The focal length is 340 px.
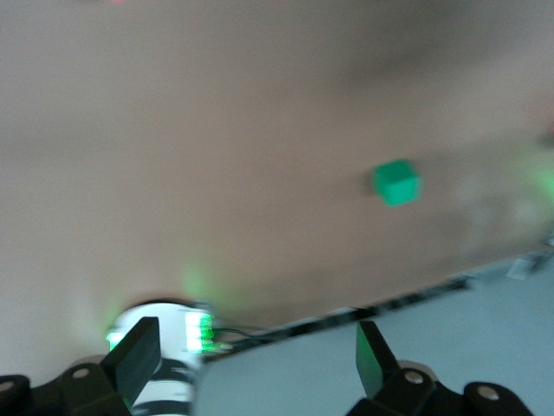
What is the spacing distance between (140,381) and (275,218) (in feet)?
1.46

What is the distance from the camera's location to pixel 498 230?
0.78 m

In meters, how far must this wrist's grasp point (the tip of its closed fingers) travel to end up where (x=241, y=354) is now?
0.76

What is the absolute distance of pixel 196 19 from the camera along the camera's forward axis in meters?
0.34

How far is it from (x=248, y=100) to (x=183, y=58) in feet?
0.29

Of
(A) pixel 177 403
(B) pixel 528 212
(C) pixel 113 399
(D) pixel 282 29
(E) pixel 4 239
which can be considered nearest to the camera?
(C) pixel 113 399

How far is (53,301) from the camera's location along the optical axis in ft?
1.87

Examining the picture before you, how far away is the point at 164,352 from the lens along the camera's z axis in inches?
23.21

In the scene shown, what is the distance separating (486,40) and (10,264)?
2.446 ft

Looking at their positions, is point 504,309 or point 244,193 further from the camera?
point 504,309

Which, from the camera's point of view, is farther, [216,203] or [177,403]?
[177,403]

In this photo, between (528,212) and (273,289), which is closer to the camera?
(273,289)

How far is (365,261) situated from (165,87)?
532mm

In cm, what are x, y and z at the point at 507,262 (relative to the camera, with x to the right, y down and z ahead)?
(61.9, 13.7, 90.3)

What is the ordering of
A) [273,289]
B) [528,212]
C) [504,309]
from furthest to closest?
1. [504,309]
2. [528,212]
3. [273,289]

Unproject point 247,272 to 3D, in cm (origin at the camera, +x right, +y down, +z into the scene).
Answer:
(-6.3, 11.8, 65.0)

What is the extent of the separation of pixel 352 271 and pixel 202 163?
436 millimetres

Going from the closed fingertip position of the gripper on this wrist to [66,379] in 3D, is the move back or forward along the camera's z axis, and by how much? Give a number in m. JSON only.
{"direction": "back", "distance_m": 0.062}

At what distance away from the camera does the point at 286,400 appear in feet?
2.54

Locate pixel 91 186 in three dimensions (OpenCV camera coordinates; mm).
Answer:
(-250, -33, 443)

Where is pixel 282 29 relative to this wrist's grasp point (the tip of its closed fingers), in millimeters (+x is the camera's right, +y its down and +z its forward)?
(14, -265, 208)

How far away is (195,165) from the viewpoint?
0.46 metres

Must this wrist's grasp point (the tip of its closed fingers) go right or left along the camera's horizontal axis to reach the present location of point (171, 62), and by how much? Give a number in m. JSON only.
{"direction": "left", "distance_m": 0.108}

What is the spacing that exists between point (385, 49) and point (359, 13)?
0.06 meters

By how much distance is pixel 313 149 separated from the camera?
1.618 ft

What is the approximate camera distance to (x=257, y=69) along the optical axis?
39.5 centimetres

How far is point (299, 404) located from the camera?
2.509ft
